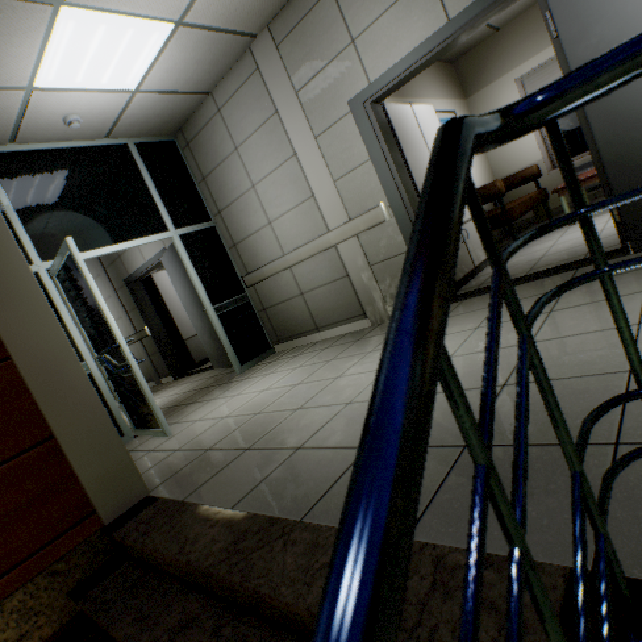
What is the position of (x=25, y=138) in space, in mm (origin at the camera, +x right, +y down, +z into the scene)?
(-3040, -1877, 4358)

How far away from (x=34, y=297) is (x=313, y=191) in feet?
9.92

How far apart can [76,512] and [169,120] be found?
15.2ft

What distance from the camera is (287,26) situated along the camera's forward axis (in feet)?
13.7

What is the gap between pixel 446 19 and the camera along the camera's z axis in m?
3.33

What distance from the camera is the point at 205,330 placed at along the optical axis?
6.62 metres

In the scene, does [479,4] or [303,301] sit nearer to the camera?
[479,4]

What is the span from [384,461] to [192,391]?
6.00m

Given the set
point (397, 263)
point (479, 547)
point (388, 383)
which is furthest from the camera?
point (397, 263)

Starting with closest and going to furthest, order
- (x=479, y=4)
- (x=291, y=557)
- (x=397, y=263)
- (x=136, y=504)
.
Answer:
(x=291, y=557) → (x=136, y=504) → (x=479, y=4) → (x=397, y=263)

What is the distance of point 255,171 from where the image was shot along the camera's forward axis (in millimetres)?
5128

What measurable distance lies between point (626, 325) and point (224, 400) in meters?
4.05

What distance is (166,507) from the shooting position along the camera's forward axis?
233 cm

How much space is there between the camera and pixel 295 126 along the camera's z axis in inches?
178

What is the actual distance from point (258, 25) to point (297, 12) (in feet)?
1.41

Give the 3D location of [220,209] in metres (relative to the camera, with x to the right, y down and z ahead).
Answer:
(-1.38, -1.52, 5.78)

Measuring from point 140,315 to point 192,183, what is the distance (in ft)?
11.8

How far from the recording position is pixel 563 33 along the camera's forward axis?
2.84 meters

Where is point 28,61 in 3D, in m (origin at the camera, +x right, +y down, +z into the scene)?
(-2.33, -2.07, 3.37)

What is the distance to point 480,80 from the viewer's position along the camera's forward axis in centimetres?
771

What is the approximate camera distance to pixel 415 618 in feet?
3.29

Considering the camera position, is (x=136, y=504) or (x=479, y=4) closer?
(x=136, y=504)

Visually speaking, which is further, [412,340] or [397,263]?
[397,263]
